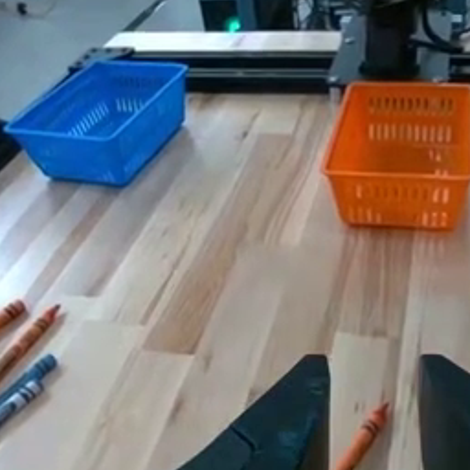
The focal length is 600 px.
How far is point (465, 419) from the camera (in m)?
0.078
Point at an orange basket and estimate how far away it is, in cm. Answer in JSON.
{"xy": [401, 155], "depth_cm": 54.8}
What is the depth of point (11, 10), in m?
3.655
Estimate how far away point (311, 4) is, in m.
2.471
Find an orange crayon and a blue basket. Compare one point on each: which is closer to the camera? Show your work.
Orange crayon: at (41, 324), depth ~ 41.1 cm
Blue basket: at (87, 111), depth ~ 61.9 cm
Comparison: 41.1 < 61.9
Closer to the camera: orange crayon
